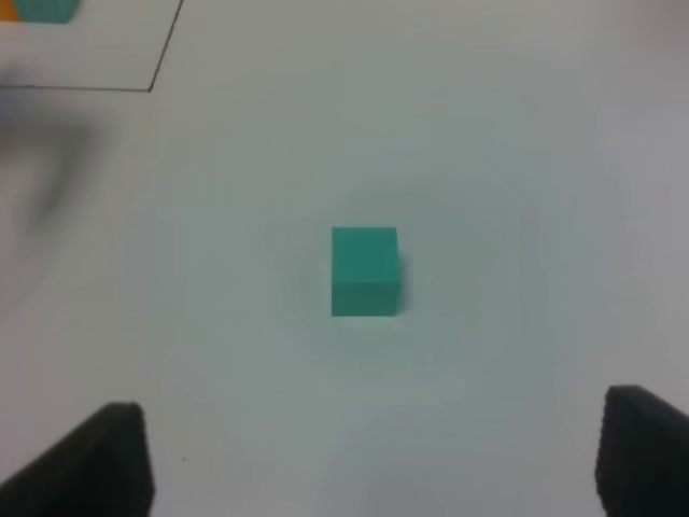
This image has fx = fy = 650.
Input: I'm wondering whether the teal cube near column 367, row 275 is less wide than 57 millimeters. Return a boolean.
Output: True
